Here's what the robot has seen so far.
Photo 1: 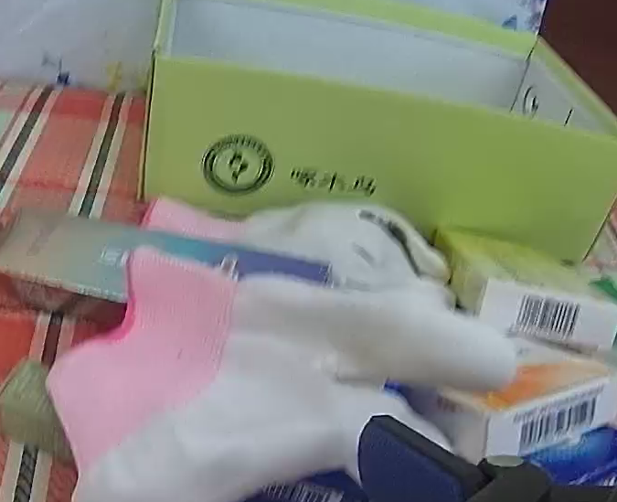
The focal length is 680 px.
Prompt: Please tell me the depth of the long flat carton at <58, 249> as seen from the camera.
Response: about 26.9cm

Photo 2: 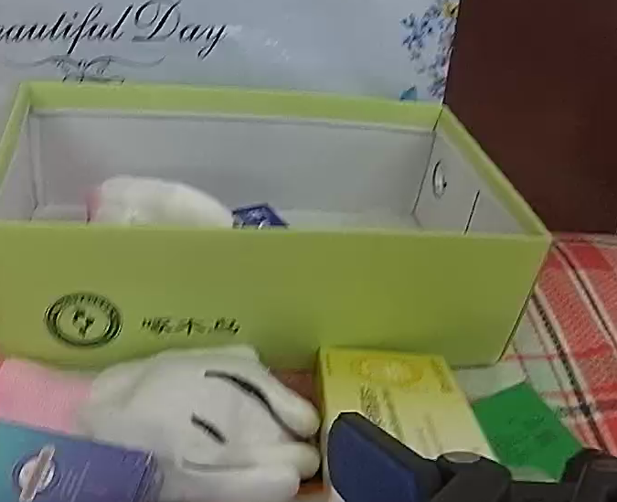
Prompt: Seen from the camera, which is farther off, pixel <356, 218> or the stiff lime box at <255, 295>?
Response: pixel <356, 218>

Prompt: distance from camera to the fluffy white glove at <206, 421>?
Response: about 25.8cm

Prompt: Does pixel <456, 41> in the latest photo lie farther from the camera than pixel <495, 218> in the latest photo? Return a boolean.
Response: true

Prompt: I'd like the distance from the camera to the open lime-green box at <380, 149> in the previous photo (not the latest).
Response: about 34.1cm

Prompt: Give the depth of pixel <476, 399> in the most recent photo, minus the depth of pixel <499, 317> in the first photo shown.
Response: 9.3cm

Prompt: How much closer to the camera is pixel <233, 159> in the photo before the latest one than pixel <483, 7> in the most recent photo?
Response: 9.4cm

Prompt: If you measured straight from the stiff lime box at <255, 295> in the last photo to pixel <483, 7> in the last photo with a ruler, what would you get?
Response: about 26.2cm

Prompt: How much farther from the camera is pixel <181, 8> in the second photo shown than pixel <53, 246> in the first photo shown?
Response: 11.2cm

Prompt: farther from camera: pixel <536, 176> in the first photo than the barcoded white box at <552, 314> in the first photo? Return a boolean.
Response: true

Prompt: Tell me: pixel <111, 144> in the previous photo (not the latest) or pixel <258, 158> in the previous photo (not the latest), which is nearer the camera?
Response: pixel <258, 158> in the previous photo (not the latest)

